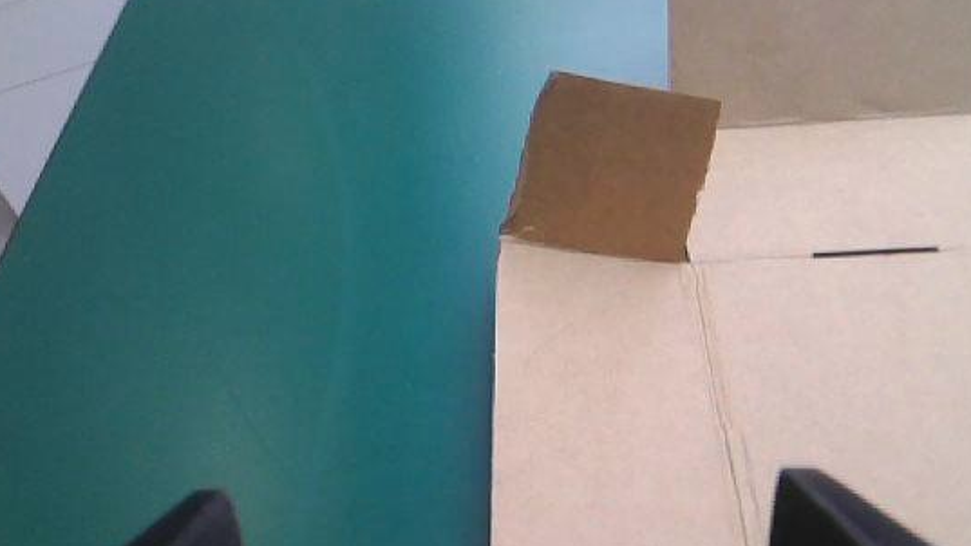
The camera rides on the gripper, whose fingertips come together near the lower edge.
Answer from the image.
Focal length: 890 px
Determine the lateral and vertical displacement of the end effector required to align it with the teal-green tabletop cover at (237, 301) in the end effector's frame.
0.131 metres left, 0.087 metres down.
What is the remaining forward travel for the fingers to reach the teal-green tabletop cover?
0.334 metres.
